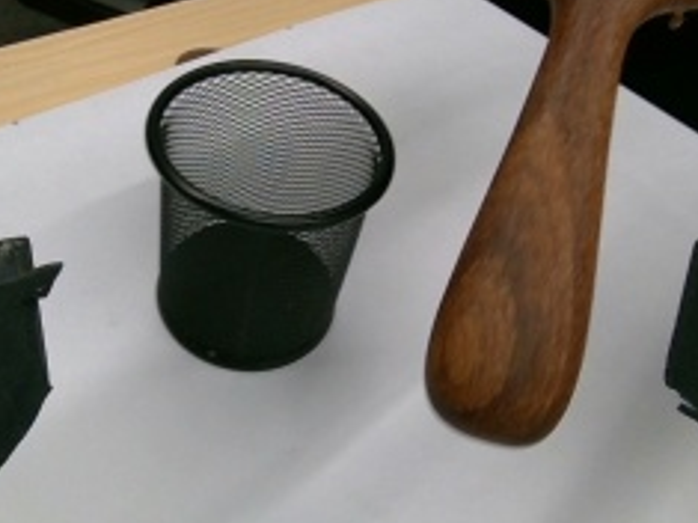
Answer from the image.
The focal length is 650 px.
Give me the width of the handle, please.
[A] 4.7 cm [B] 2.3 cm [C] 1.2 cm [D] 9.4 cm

B

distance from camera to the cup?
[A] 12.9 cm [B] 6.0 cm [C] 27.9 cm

C

